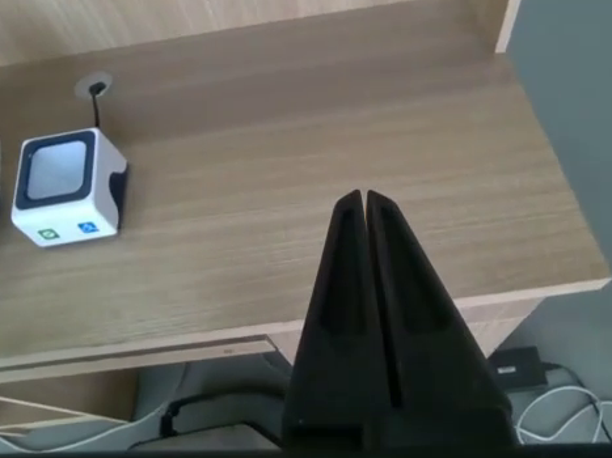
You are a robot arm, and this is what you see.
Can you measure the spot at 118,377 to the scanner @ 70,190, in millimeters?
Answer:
774 millimetres
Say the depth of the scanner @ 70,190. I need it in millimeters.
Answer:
476 millimetres
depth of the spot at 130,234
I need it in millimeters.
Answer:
505 millimetres
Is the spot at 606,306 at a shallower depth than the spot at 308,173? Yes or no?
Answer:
no
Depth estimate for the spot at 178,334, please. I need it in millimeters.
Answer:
441 millimetres
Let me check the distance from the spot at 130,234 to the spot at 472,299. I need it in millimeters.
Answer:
385 millimetres
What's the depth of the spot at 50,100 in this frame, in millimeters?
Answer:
642 millimetres
